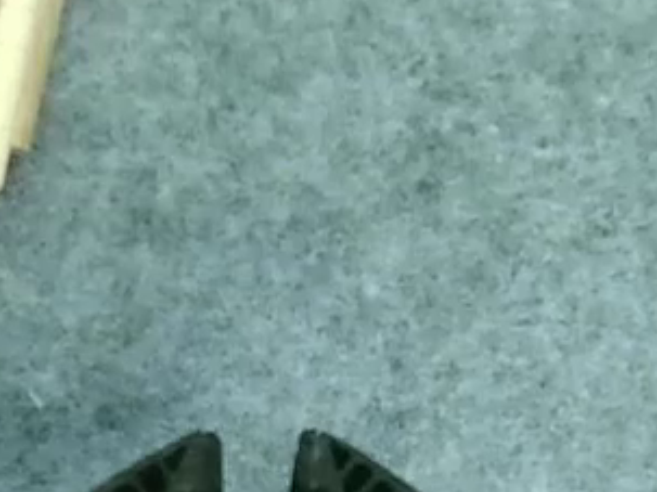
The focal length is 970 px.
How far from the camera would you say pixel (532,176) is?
Estimated at 15.1 centimeters.
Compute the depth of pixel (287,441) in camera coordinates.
Approximately 13.9 centimeters.
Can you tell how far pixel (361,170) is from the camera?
About 14.6 centimeters.
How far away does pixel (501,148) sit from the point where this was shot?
Looks like 15.1 centimeters.
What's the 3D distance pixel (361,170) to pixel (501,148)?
Approximately 2.2 centimeters.
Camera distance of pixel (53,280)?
I'd estimate 13.6 centimeters.
